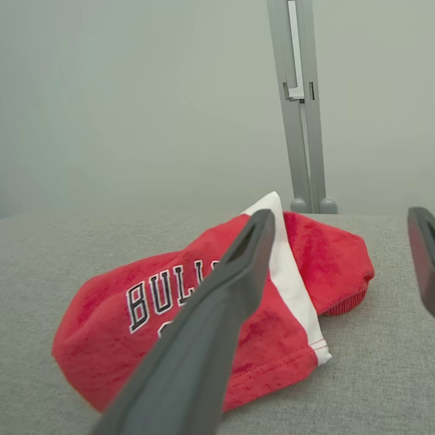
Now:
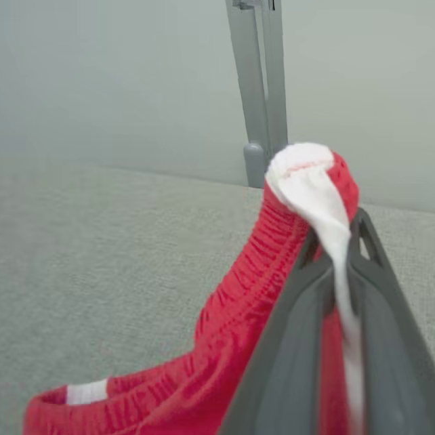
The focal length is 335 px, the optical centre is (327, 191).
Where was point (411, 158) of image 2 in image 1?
[426, 197]
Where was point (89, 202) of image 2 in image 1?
[210, 221]
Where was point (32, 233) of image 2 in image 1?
[179, 237]
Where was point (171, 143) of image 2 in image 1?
[232, 206]
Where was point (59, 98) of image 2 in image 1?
[147, 178]
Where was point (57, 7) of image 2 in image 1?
[157, 111]
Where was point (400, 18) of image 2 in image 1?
[402, 95]
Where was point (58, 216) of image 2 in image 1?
[193, 228]
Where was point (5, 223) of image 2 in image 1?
[158, 234]
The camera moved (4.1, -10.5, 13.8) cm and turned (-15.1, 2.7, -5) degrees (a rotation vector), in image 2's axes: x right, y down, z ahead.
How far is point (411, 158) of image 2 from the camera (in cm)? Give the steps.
Same point in image 1: (426, 197)
Lens distortion: small
Without the rotation = (426, 197) rotated by (15.1, -2.7, 5) degrees = (414, 116)
Disparity in y = 116 - 158 = -42 px
Pixels from centre = 116 - 191 = -75 px
Depth = (focal length * move down - pixels from centre * move ahead) / disparity = (335 * (-10.5) - (-75) * 13.8) / (-42) = (-3517.5 - (-1035)) / (-42) = -2482.5 / (-42) = 59.1 cm
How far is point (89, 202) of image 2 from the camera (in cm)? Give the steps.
Same point in image 1: (210, 221)
Lens distortion: too large to triangulate
Estimated depth ≈ 30.7 cm
